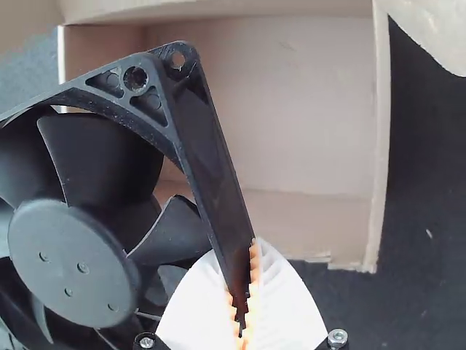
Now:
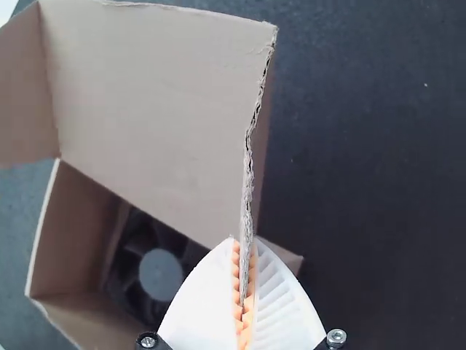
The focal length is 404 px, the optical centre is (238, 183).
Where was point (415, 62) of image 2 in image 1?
out of view
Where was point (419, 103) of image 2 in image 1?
out of view
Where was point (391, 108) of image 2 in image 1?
out of view
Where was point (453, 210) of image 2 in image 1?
out of view
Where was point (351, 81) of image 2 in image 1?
out of view
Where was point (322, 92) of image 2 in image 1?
out of view
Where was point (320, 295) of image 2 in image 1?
[436, 89]
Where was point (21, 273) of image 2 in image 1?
hidden
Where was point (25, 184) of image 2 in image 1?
[30, 92]
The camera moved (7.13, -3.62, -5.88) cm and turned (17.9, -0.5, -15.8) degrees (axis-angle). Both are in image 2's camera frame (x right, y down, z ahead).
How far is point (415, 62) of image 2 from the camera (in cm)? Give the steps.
Match in image 1: out of view, so can't triangulate
Depth by eye ~ 27.0 cm
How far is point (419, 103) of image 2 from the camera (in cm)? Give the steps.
Match in image 1: out of view, so can't triangulate
Depth by eye ~ 26.7 cm
